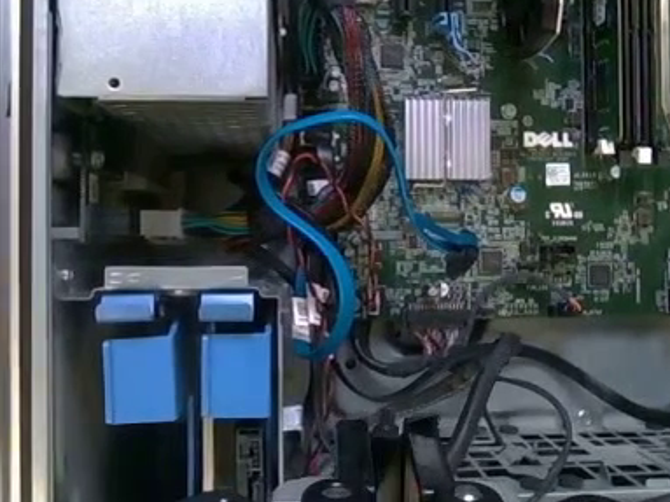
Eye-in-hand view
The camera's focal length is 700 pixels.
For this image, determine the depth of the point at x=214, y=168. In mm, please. 334 millimetres
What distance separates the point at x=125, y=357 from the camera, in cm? 21.0 centimetres
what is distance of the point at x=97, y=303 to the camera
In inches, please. 8.3 inches
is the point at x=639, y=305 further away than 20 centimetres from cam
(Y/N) Y
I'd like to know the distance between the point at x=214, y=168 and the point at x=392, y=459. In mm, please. 219 millimetres
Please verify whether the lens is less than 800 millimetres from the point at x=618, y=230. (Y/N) Y
